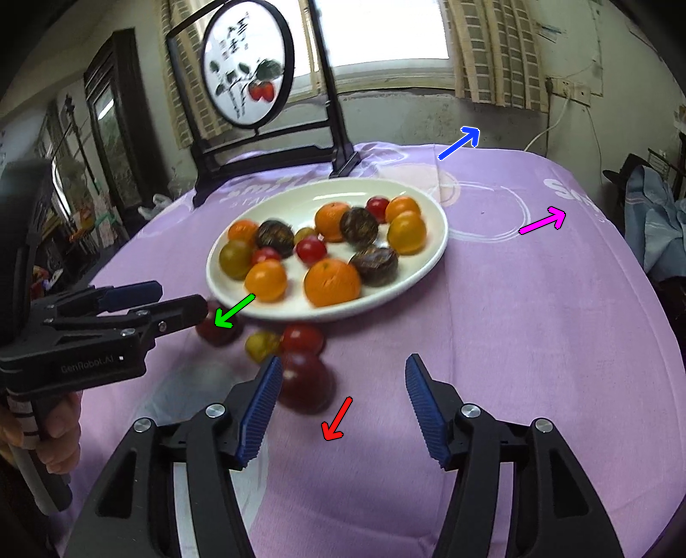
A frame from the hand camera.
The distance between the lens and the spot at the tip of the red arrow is 14.9 cm.
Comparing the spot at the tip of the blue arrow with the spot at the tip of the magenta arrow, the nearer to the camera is the spot at the tip of the magenta arrow.
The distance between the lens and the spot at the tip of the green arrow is 19.8 cm.
